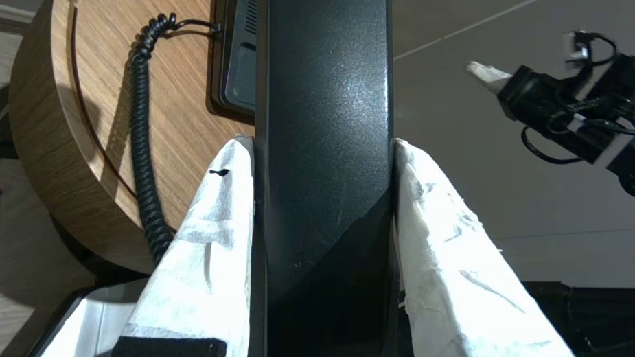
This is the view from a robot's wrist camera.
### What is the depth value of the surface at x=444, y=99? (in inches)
roughly 44.5 inches

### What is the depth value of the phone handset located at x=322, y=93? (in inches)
roughly 4.1 inches

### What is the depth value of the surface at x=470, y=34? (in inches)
roughly 43.0 inches

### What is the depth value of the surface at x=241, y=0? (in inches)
roughly 16.7 inches

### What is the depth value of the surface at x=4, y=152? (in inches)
roughly 30.3 inches

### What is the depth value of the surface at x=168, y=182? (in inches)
roughly 14.9 inches

